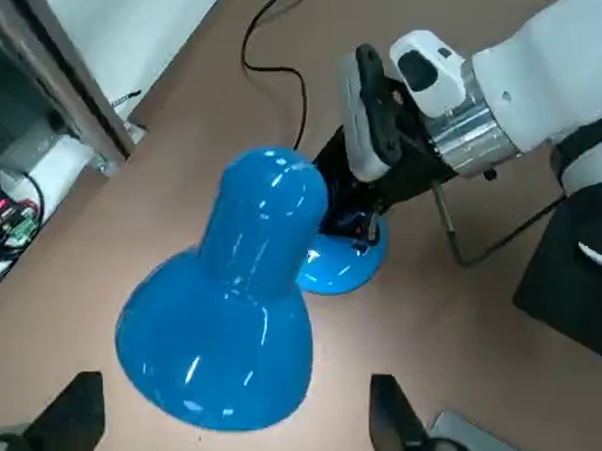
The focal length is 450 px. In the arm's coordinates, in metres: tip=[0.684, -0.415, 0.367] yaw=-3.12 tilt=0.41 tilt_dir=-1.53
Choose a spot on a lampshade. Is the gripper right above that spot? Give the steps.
Lampshade: pixel (232, 321)
Where the gripper would land: (248, 377)
Gap right in the image ≈ -0.008 m
Gap up in the image ≈ 0.025 m
Image right, in the arm's axes = (cos(yaw), sin(yaw)) = (cos(-3.12), sin(-3.12)) = (-1.000, -0.022)
Image up, in the arm's axes = (-sin(yaw), cos(yaw)) = (0.022, -1.000)
Move = gap right × image right + gap up × image up = -0.008 × (-1.000, -0.022) + 0.025 × (0.022, -1.000) = (0.009, -0.025) m
New position = tip + move = (0.684, -0.415) + (0.009, -0.025) = (0.693, -0.440) m
Length of the move = √(0.009² + (-0.025)²) = 0.027 m
Lined up (within 0.02 m)? 0.027 ≥ 0.02, so no
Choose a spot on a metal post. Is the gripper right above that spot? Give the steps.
Metal post: pixel (41, 53)
Where the gripper would land: (248, 377)
Gap right in the image ≈ -0.176 m
Gap up in the image ≈ 0.249 m
Image right, in the arm's axes = (cos(yaw), sin(yaw)) = (cos(-3.12), sin(-3.12)) = (-1.000, -0.022)
Image up, in the arm's axes = (-sin(yaw), cos(yaw)) = (0.022, -1.000)
Move = gap right × image right + gap up × image up = -0.176 × (-1.000, -0.022) + 0.249 × (0.022, -1.000) = (0.181, -0.245) m
New position = tip + move = (0.684, -0.415) + (0.181, -0.245) = (0.865, -0.660) m
Length of the move = √(0.181² + (-0.245)²) = 0.305 m
Lined up (within 0.02 m)? 0.305 ≥ 0.02, so no
